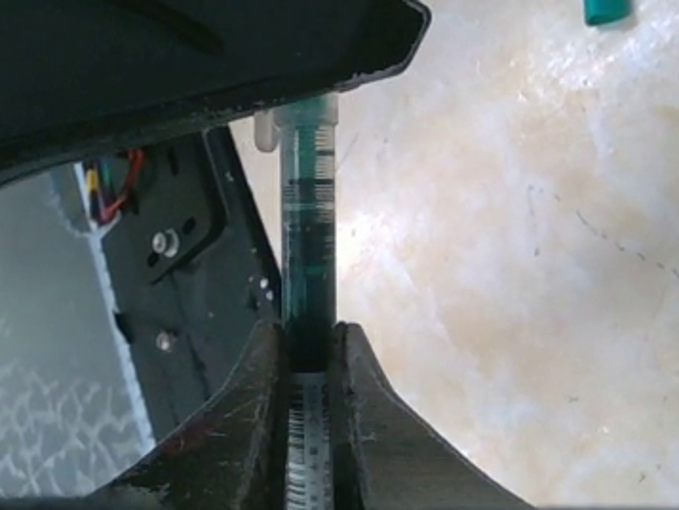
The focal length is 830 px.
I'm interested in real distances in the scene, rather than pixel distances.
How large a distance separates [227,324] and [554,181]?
0.592 ft

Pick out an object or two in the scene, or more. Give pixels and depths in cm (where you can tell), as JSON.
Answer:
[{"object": "barrel", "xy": [305, 451]}, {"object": "pen", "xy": [307, 195], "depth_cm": 14.2}]

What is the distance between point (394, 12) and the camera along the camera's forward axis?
0.463ft

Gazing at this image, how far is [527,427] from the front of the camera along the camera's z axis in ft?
0.906

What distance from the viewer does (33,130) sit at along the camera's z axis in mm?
121

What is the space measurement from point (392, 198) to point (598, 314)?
93mm

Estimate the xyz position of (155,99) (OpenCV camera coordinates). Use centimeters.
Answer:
(-2.9, -2.4, 12.8)

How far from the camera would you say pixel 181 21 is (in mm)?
127

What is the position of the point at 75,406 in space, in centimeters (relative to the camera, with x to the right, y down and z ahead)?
(-15.5, 8.8, 48.4)

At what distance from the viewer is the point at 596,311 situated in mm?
257

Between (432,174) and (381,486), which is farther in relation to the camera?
(432,174)

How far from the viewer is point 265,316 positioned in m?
0.370

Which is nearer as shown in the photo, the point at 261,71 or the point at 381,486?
the point at 381,486

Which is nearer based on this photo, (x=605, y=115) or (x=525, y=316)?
(x=605, y=115)

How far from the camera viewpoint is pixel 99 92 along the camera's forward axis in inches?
4.92

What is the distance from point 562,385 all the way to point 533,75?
0.102 meters

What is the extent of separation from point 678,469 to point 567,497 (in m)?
0.039

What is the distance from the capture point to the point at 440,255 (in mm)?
300
